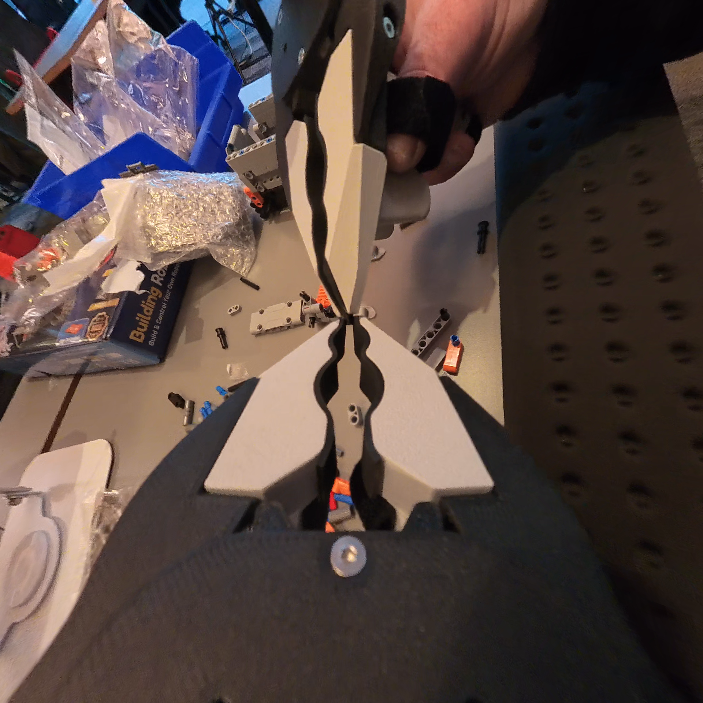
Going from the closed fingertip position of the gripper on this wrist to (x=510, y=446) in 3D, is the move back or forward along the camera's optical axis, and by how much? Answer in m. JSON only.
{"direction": "back", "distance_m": 0.079}

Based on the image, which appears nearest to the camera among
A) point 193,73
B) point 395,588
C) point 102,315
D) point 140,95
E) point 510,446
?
point 395,588

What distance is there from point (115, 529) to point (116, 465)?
1.060ft

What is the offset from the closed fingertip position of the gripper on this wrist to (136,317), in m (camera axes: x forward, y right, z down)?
(0.151, -0.221, -0.020)

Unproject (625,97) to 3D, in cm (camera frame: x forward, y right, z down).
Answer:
(18.9, 17.5, -16.3)

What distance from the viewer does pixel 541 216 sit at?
185mm

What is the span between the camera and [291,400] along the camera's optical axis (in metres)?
0.086

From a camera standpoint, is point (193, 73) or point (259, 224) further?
point (193, 73)

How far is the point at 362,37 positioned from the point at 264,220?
0.872 feet

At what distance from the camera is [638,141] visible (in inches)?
6.93

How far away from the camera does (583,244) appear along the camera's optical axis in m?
0.169

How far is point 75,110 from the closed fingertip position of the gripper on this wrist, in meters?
0.571

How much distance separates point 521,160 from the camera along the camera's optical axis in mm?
205

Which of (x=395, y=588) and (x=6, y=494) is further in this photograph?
(x=6, y=494)

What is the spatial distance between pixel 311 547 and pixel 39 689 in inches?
1.51

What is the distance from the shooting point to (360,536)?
0.052 m

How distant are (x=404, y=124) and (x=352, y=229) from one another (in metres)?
0.050

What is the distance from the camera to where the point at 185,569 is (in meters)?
0.047

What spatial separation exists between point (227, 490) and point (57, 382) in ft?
1.710

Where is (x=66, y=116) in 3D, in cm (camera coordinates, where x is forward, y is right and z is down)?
(36.3, -35.1, -28.9)

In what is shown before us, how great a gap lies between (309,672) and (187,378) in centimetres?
31.1

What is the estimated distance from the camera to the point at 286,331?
268 millimetres

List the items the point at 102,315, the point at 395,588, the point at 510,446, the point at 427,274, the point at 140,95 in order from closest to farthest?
the point at 395,588, the point at 510,446, the point at 427,274, the point at 102,315, the point at 140,95

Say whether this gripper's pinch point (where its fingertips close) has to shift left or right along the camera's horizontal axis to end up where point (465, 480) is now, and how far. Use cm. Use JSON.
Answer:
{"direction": "right", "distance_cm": 2.5}

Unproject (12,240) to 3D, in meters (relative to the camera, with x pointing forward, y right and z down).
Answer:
(2.812, -3.230, -1.059)

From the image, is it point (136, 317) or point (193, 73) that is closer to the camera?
point (136, 317)

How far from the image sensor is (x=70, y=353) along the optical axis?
323mm
